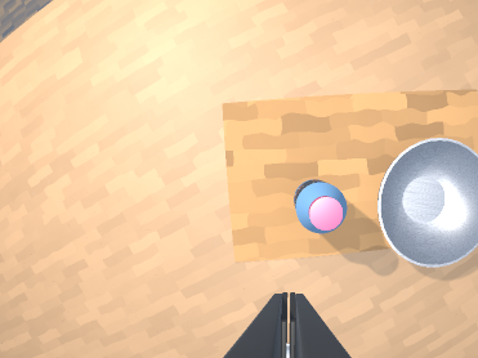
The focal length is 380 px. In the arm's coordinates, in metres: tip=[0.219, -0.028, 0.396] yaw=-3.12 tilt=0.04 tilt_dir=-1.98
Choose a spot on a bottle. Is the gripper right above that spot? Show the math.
Bottle: pixel (322, 207)
Going straight down, the gripper lands at: (285, 200)
Gap right in the picture ≈ 0.033 m
Gap up in the picture ≈ 0.007 m
Picture right, in the arm's axes = (cos(yaw), sin(yaw)) = (cos(-3.12), sin(-3.12)) = (-1.000, -0.022)
Picture up, in the arm's axes = (-sin(yaw), cos(yaw)) = (0.022, -1.000)
Move = gap right * picture right + gap up * picture up = 0.033 * (-1.000, -0.022) + 0.007 * (0.022, -1.000) = (-0.033, -0.008) m
New position = tip + move = (0.219, -0.028) + (-0.033, -0.008) = (0.186, -0.036) m
Length of the move = sqrt((-0.033)^2 + (-0.008)^2) = 0.034 m
Lined up (within 0.02 m)? 0.034 >= 0.02, so no
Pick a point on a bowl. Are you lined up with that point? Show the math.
Bowl: pixel (436, 202)
Going straight down, the gripper lands at: (285, 200)
Gap right in the picture ≈ 0.197 m
Gap up in the picture ≈ -0.001 m
Picture right, in the arm's axes = (cos(yaw), sin(yaw)) = (cos(-3.12), sin(-3.12)) = (-1.000, -0.022)
Picture up, in the arm's axes = (-sin(yaw), cos(yaw)) = (0.022, -1.000)
Move = gap right * picture right + gap up * picture up = 0.197 * (-1.000, -0.022) + (-0.001) * (0.022, -1.000) = (-0.197, -0.003) m
New position = tip + move = (0.219, -0.028) + (-0.197, -0.003) = (0.022, -0.031) m
Length of the move = sqrt((-0.197)^2 + (-0.003)^2) = 0.197 m
Lined up (within 0.02 m)? 0.197 >= 0.02, so no
